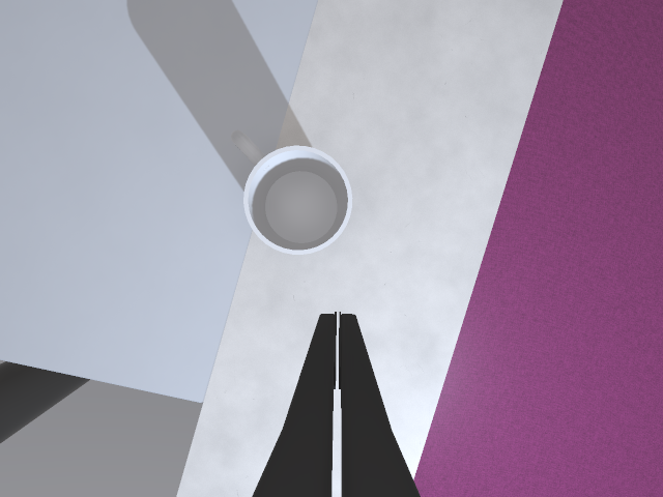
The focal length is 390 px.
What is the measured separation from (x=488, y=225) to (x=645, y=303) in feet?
3.57

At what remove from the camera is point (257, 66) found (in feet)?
1.15

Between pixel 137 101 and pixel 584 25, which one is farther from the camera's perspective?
pixel 584 25

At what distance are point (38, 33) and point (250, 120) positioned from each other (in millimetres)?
193

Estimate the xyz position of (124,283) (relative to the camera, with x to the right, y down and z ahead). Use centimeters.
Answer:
(-18.6, 3.1, 35.5)

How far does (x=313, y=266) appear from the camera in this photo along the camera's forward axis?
14.31 inches

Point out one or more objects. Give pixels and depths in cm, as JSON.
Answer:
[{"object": "mug", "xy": [294, 197], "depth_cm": 35.5}]

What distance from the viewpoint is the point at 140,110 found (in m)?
0.35

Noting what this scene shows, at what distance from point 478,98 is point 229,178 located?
0.24m

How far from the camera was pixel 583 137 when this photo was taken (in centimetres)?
109.3

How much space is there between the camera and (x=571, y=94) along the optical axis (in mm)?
1083

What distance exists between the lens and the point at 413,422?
1.241ft

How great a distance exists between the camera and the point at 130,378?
1.182ft

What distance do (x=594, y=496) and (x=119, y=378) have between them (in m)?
1.40

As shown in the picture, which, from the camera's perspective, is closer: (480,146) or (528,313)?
(480,146)

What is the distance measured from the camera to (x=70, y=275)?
1.155 ft

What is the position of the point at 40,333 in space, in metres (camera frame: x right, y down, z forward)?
(-0.261, 0.077, 0.354)
